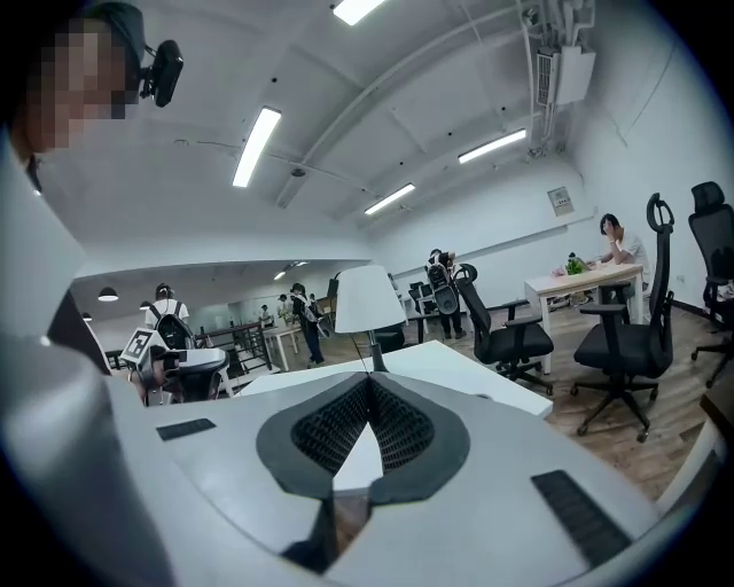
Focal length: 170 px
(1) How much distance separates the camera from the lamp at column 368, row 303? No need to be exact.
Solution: Maybe 45 centimetres.
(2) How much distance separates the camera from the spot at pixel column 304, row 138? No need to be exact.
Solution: Maybe 212 centimetres.
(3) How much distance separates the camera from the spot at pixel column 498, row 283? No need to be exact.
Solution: Maybe 335 centimetres.
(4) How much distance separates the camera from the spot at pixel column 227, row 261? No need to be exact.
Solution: Maybe 265 centimetres.
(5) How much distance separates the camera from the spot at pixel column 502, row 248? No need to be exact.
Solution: Maybe 318 centimetres.
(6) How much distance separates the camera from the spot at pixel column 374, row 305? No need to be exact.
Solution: Maybe 45 centimetres.
